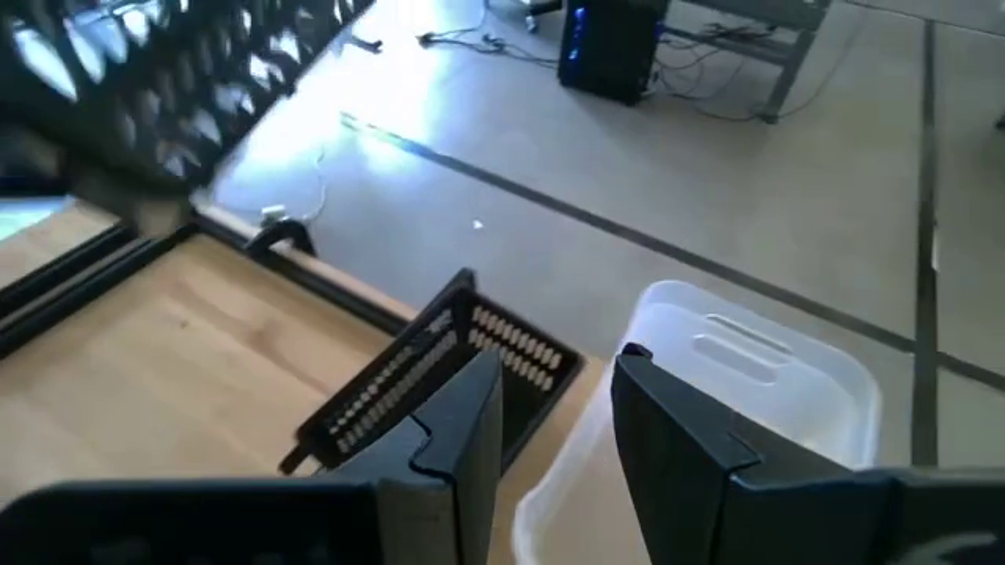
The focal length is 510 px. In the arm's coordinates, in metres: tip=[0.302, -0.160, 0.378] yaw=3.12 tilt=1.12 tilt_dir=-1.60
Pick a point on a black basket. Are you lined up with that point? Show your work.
Black basket: pixel (465, 327)
Going straight down, the gripper lands: below the picture
Gap right in the picture: about -0.042 m
Gap up in the picture: about 0.206 m
Picture right, in the arm's axes = (cos(yaw), sin(yaw)) = (cos(3.12), sin(3.12)) = (-1.000, 0.022)
Picture up, in the arm's axes = (-sin(yaw), cos(yaw)) = (-0.022, -1.000)
Move = gap right * picture right + gap up * picture up = -0.042 * (-1.000, 0.022) + 0.206 * (-0.022, -1.000) = (0.037, -0.207) m
Goal = tip + move = (0.302, -0.160) + (0.037, -0.207) = (0.339, -0.367) m
Length of the move = sqrt(0.037^2 + (-0.207)^2) = 0.210 m
Lined up (within 0.02 m)? 0.210 >= 0.02, so no
